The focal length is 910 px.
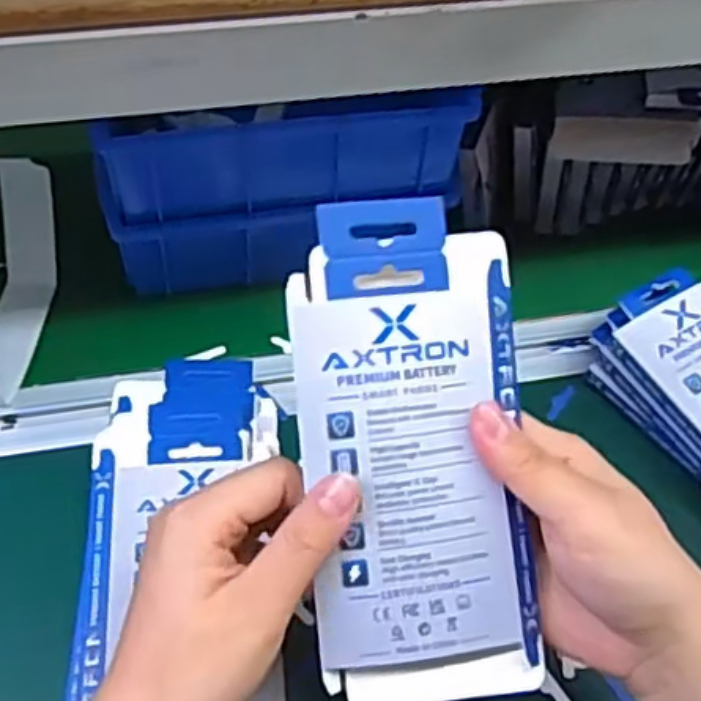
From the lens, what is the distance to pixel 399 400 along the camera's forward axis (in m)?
0.338

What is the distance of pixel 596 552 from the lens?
32.8 cm

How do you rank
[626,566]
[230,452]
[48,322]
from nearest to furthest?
[626,566], [230,452], [48,322]

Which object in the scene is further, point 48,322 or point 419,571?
point 48,322

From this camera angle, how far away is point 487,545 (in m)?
0.346

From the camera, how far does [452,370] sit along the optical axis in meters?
0.344

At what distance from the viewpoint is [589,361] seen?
52.1cm

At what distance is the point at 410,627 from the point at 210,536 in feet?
0.266

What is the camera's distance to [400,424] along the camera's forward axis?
0.338 m

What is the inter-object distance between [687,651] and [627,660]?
22mm

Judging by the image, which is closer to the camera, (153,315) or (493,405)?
(493,405)

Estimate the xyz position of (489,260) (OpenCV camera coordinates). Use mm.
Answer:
(53, -34, 348)

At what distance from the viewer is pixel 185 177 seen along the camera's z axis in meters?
0.471

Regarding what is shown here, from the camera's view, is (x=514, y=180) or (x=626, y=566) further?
(x=514, y=180)

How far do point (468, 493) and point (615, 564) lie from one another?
0.057 meters

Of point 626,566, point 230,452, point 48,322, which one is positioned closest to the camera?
point 626,566

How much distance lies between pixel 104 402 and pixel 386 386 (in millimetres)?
212

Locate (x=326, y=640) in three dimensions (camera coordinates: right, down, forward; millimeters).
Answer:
(-9, 107, 339)

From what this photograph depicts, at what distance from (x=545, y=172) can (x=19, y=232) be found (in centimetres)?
31.0

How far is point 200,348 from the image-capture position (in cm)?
51.8

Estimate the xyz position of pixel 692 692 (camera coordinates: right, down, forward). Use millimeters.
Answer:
(127, 127, 345)

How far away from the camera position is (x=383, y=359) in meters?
0.336
